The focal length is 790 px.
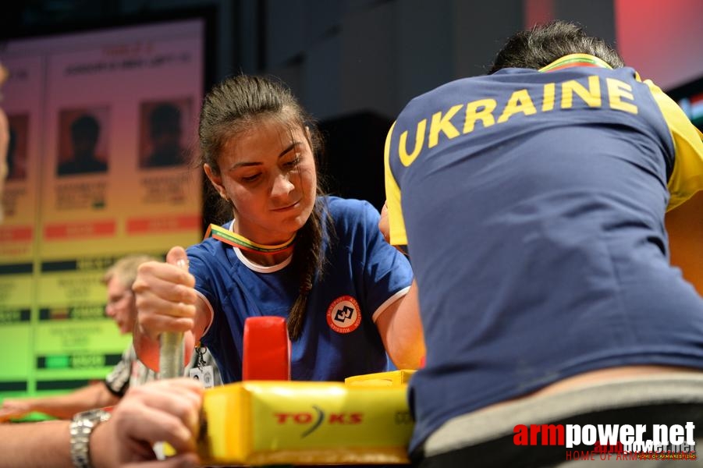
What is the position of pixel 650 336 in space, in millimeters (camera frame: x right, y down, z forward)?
(322, 111, 853)

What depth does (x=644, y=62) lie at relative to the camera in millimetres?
2619

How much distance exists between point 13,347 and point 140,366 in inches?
47.6

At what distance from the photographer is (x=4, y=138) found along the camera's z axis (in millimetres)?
3850

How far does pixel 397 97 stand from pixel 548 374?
3.08m

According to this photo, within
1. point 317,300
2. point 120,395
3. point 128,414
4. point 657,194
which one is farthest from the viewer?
point 120,395

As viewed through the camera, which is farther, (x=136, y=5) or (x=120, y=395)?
(x=136, y=5)

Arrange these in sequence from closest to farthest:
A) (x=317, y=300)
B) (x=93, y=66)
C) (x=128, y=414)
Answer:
1. (x=128, y=414)
2. (x=317, y=300)
3. (x=93, y=66)

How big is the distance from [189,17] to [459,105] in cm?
347

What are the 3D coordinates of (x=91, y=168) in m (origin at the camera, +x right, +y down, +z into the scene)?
(-1.40, -0.36, 4.27)

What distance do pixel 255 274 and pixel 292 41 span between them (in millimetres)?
2925

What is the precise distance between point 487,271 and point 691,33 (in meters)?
1.91

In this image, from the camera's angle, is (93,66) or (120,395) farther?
(93,66)

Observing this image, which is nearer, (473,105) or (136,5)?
(473,105)

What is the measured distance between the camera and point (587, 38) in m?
1.35

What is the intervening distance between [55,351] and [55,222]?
69 centimetres

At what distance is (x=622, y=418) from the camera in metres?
0.83

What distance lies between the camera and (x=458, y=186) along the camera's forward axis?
101cm

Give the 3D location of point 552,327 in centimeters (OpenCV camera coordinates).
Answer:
(22, 10, 87)

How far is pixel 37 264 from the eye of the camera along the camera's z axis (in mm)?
4273

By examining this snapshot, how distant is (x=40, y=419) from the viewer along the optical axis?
314 cm

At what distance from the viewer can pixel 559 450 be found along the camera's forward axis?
84 cm

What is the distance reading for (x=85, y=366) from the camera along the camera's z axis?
4086 mm
